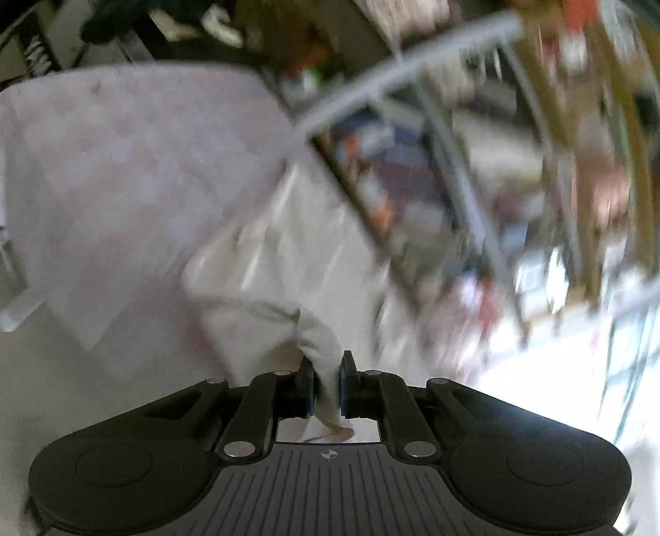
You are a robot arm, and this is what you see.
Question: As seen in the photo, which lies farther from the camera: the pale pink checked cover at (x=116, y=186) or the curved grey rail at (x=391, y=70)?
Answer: The curved grey rail

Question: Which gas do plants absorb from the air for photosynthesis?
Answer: Carbon dioxide.

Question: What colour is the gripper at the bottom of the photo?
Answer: Black or dark grey.

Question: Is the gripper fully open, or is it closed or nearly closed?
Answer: Closed or nearly closed.

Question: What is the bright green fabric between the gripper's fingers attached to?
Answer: The fabric there is whitish, not green.

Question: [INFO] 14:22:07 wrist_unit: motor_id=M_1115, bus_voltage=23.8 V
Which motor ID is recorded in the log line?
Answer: M_1115

